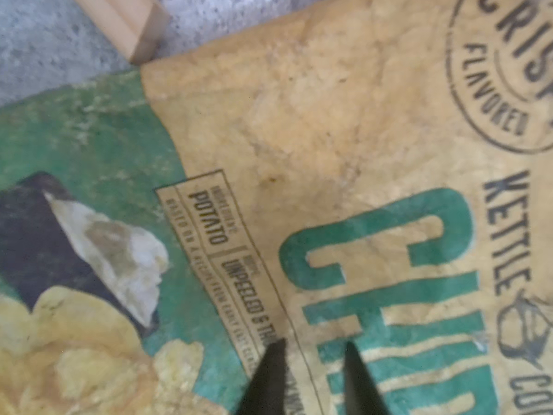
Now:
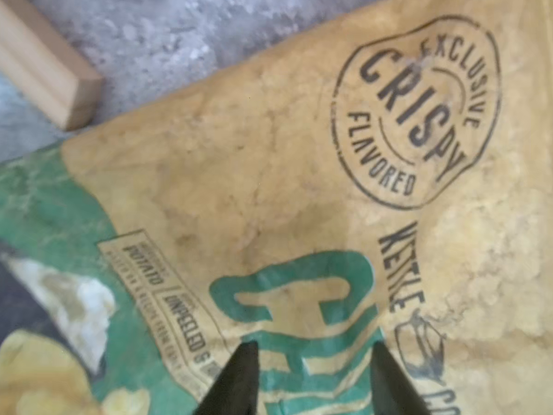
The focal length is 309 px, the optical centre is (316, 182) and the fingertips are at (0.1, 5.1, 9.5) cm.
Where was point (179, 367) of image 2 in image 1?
[236, 324]
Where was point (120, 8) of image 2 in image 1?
out of view
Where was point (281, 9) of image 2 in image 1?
out of view
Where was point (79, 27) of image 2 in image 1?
out of view
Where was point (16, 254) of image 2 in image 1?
[63, 195]
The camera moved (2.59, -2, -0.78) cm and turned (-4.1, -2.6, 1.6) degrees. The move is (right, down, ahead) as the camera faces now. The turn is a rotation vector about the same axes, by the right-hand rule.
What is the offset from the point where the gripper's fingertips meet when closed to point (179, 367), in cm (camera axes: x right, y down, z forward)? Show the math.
Same point in image 1: (236, 324)
Lens distortion: small
Corrected for the turn = (236, 324) rotated by (4.1, 2.6, -1.6) degrees = (256, 299)
Shift in x = 256 - 179 = 77 px
Pixels from centre = 256 - 316 = -60 px
Depth = (focal length * move right - pixels from centre * move ahead) / shift = (309 * 2.59 - (-60) * (-0.78)) / 77 = (800.31 - 46.8) / 77 = 753.51 / 77 = 9.8 cm
Right of the camera ≈ -4.3 cm
Down from the camera ≈ 5.5 cm
From the fingertips = (right, down, depth) - fingertips = (-4.3, 5.5, 9.8) - (0.1, 5.1, 9.5) = (-4.4, 0.4, 0.3) cm
Is that point where the fingertips would close? maybe
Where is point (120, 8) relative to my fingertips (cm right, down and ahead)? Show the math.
Same point in image 1: out of view, so can't triangulate
Depth ≈ 9.0 cm
Right of the camera ≈ -5.7 cm
Down from the camera ≈ -4.7 cm
From the fingertips = (right, down, depth) - fingertips = (-5.7, -4.7, 9.0) - (0.1, 5.1, 9.5) = (-5.8, -9.8, -0.5) cm
Is that point where the fingertips would close? no
